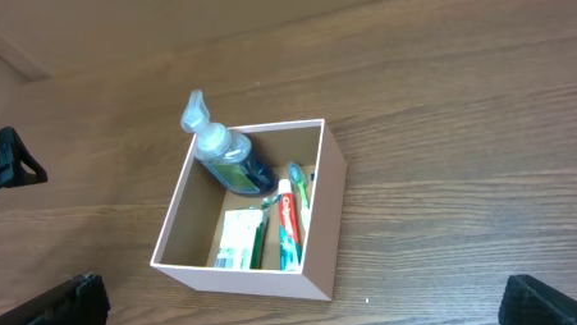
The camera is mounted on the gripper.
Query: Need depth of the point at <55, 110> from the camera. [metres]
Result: In this image, the depth of the point at <55, 110> is roughly 0.943 metres.
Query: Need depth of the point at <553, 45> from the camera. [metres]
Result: In this image, the depth of the point at <553, 45> is roughly 0.548 metres.
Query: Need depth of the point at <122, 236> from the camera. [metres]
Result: In this image, the depth of the point at <122, 236> is roughly 0.659 metres.
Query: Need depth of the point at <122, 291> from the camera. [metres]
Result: In this image, the depth of the point at <122, 291> is roughly 0.602 metres.
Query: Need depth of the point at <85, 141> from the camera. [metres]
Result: In this image, the depth of the point at <85, 141> is roughly 0.835 metres.
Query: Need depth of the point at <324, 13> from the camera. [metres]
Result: In this image, the depth of the point at <324, 13> is roughly 0.767 metres.
